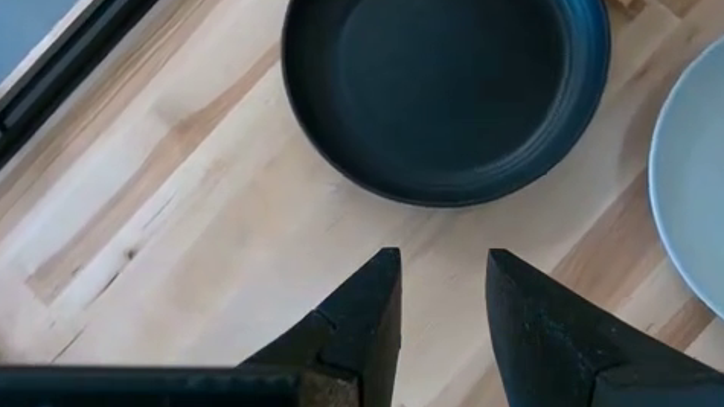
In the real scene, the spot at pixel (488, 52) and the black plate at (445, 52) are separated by 3 cm, point to point.
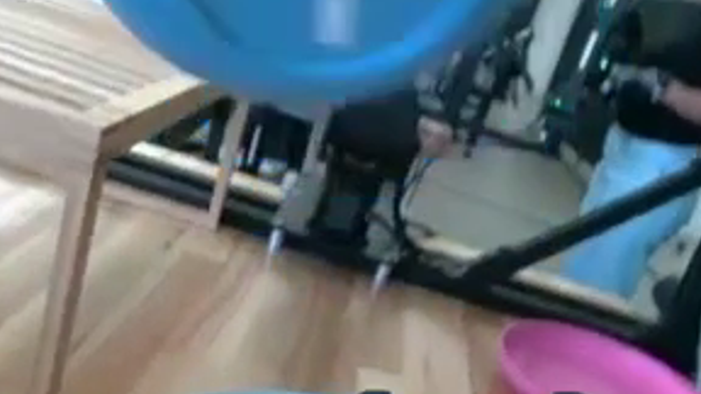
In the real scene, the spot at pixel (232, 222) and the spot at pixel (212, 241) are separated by 5 cm, point to point.
